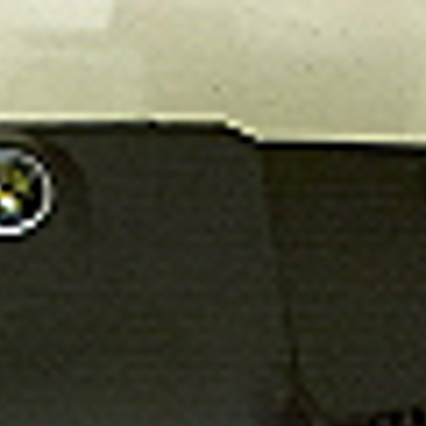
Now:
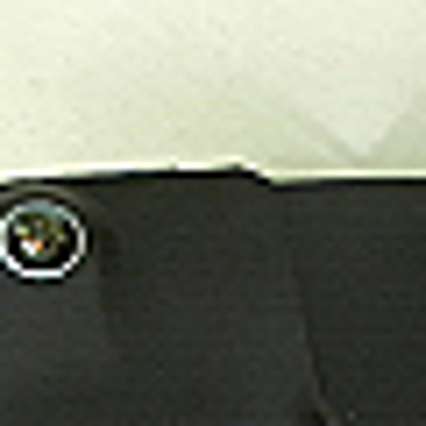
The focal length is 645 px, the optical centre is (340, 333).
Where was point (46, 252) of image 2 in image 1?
[10, 206]
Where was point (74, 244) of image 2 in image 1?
[39, 201]
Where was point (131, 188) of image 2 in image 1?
[103, 141]
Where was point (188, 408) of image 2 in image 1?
[153, 376]
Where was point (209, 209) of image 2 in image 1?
[185, 169]
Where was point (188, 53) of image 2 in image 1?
out of view
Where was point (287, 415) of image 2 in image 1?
[256, 388]
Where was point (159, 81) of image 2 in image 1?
[146, 23]
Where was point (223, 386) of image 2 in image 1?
[191, 356]
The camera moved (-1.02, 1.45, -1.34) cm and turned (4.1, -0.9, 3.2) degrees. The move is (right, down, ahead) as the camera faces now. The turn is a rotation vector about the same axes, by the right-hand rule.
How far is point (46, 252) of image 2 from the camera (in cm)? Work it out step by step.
Same point in image 1: (10, 206)
Lens distortion: small
Without the rotation = (10, 206) rotated by (-4.1, 0.9, -3.2) degrees = (21, 272)
Shift in x = 21 - 46 = -25 px
Pixels from centre = 21 - 340 = -319 px
Depth = (focal length * move right - pixels from centre * move ahead) / shift = (645 * (-1.02) - (-319) * (-1.34)) / (-25) = (-657.9 - 427.46) / (-25) = -1085.36 / (-25) = 43.4 cm
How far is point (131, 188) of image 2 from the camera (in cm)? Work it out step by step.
Same point in image 1: (103, 141)
Lens distortion: small
Without the rotation = (103, 141) rotated by (-4.1, 0.9, -3.2) degrees = (110, 204)
Shift in x = 110 - 131 = -21 px
Pixels from centre = 110 - 340 = -230 px
Depth = (focal length * move right - pixels from centre * move ahead) / shift = (645 * (-1.02) - (-230) * (-1.34)) / (-21) = (-657.9 - 308.2) / (-21) = -966.1 / (-21) = 46.0 cm
